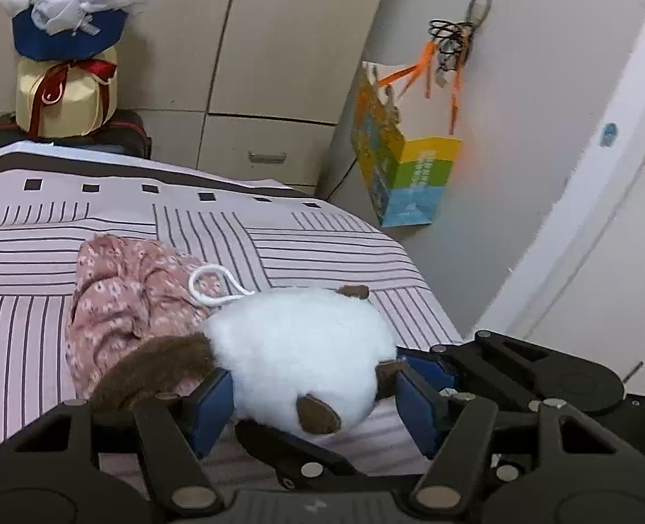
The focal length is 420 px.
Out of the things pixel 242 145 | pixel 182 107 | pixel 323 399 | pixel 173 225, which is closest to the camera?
pixel 323 399

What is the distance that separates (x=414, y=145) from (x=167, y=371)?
0.542 meters

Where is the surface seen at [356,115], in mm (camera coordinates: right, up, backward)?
(69, 291, -790)

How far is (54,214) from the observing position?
0.270m

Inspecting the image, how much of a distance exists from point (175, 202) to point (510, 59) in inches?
21.54

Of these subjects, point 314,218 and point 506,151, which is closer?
point 314,218

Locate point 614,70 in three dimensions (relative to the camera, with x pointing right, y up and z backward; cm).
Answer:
(37.2, 24.9, -39.3)

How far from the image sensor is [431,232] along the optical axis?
2.436 ft

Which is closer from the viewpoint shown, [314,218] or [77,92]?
[314,218]

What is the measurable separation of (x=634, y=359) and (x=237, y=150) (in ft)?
4.331

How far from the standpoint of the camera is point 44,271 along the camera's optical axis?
8.82 inches

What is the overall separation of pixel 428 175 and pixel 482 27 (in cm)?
29.4

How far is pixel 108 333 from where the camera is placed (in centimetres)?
16.4

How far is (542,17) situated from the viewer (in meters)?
0.488

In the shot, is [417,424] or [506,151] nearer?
[417,424]

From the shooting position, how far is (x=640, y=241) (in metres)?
0.605

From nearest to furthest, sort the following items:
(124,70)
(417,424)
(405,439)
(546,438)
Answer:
(546,438) < (417,424) < (405,439) < (124,70)

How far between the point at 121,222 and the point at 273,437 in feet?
0.736

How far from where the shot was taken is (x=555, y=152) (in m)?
0.495

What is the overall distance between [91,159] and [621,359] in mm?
1307

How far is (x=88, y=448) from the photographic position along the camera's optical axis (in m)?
0.069

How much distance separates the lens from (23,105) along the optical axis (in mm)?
530

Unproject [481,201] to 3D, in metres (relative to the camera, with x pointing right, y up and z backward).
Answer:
(0.252, 0.097, -0.624)
